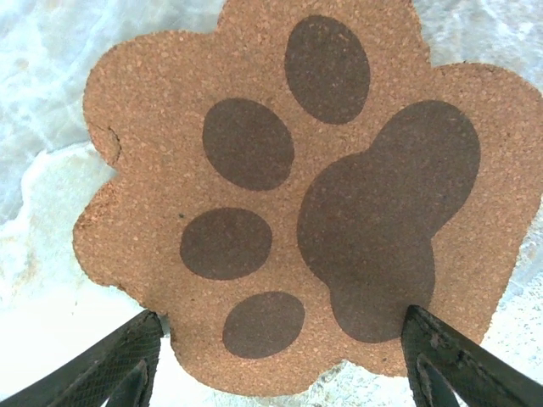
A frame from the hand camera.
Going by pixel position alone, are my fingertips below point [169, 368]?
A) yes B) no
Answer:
B
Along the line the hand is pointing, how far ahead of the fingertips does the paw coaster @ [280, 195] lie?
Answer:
0.3 inches
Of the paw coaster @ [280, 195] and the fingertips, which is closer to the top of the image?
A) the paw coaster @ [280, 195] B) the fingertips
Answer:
A
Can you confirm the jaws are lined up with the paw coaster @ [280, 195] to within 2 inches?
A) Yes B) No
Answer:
A
